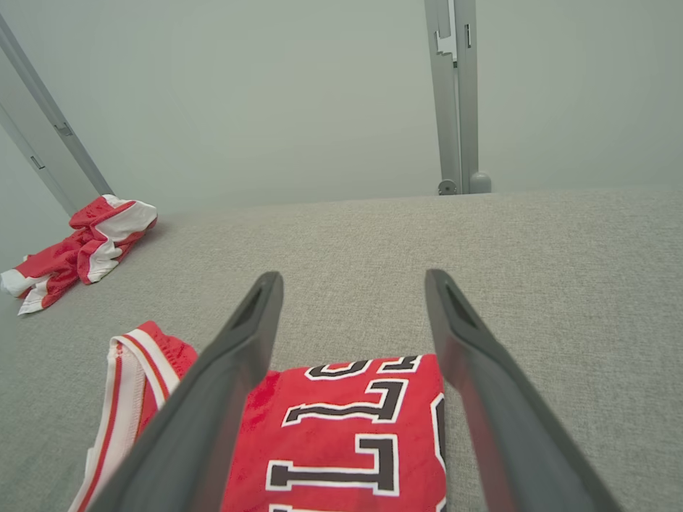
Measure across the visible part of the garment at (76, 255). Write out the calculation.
Actual size ~ 18.6 cm
Endpoints: (24, 298), (142, 202)
Size in the image = sqrt((142 - 24)**2 + (298 - 202)**2) = 152 px
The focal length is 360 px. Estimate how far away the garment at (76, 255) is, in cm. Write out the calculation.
Depth = focal length * actual size / size in the image = 360 * 18.6 / 152 = 44.1 cm
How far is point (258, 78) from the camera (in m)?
0.645
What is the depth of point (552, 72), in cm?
50.6
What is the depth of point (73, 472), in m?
0.246
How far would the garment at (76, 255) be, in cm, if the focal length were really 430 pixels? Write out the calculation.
Depth = focal length * actual size / size in the image = 430 * 18.6 / 152 = 52.6 cm
